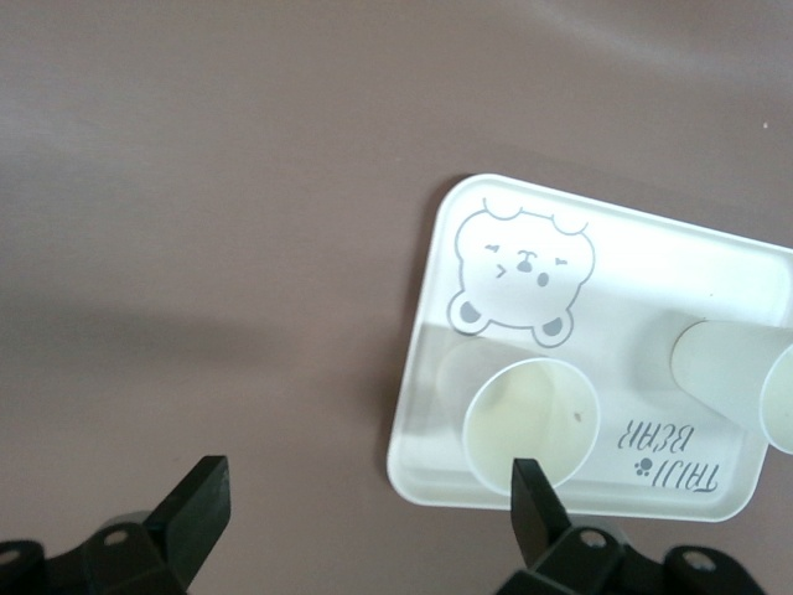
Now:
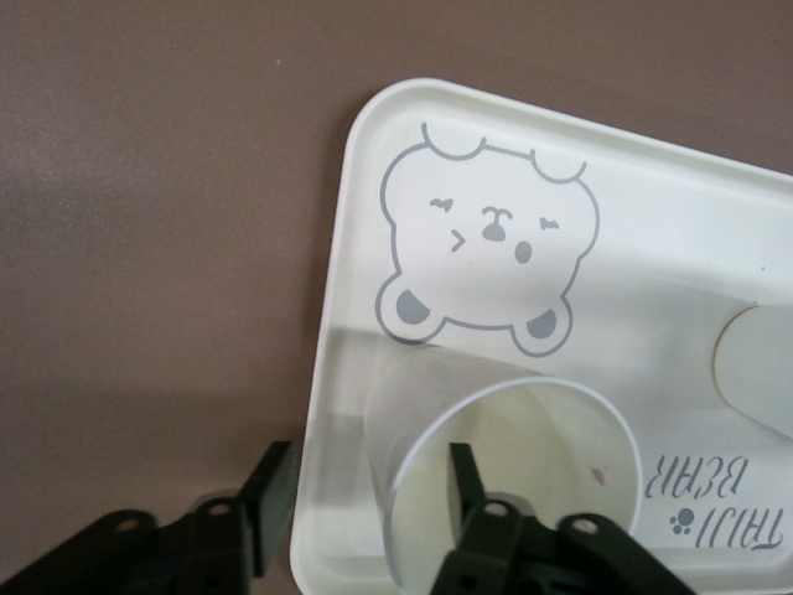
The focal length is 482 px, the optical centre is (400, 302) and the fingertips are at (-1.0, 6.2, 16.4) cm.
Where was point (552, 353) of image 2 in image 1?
[558, 346]
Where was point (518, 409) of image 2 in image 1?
[533, 380]
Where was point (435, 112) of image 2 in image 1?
[492, 191]
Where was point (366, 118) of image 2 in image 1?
[450, 198]
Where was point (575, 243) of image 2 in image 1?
[578, 274]
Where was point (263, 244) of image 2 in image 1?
[382, 270]
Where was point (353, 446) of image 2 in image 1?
[428, 398]
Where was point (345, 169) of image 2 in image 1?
[436, 227]
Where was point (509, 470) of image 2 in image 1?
[526, 419]
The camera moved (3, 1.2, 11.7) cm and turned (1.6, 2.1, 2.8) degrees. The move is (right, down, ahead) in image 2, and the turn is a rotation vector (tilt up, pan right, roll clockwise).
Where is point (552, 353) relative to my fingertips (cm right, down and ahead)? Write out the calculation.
Match in image 1: (558, 346)
Lens distortion: small, but the shift is too small to rely on once the turn is undone
Estimated depth: about 22.2 cm
Right of the camera = (x - centre x) * depth / focal length = (552 - 400) * 22.2 / 482 = 7.0 cm
Down from the camera = (y - centre y) * depth / focal length = (353 - 302) * 22.2 / 482 = 2.3 cm
Offset = (right, down, depth) - fingertips = (7.0, 2.3, 22.2) - (-1.0, 6.2, 16.4) = (8.0, -3.9, 5.8) cm
Between the fingers? no
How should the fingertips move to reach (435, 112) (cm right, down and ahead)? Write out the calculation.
Match in image 1: (492, 191)
Lens distortion: small
Without the rotation = (492, 191) rotated by (-1.6, -2.1, -2.8) degrees = (468, 202)
Shift in y = 202 - 112 = 90 px
Pixels from centre = 202 - 302 = -100 px
Depth = (focal length * move down - pixels from centre * move ahead) / shift = (482 * 1.2 - (-100) * 11.7) / 90 = (578.4 - (-1170)) / 90 = 1748.4 / 90 = 19.4 cm
Right of the camera = (x - centre x) * depth / focal length = (435 - 400) * 19.4 / 482 = 1.4 cm
Down from the camera = (y - centre y) * depth / focal length = (112 - 302) * 19.4 / 482 = -7.6 cm
Offset = (right, down, depth) - fingertips = (1.4, -7.6, 19.4) - (-1.0, 6.2, 16.4) = (2.4, -13.8, 3.0) cm
Between the fingers? no
